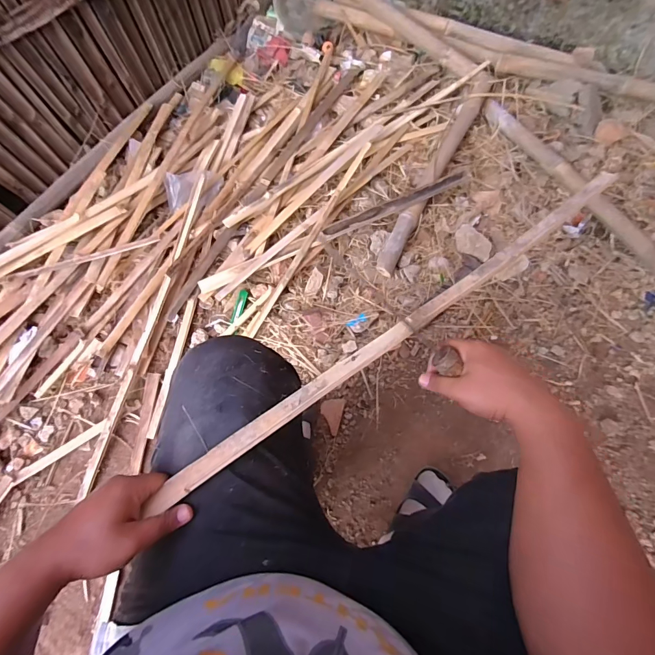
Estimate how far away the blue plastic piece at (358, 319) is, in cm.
85.9
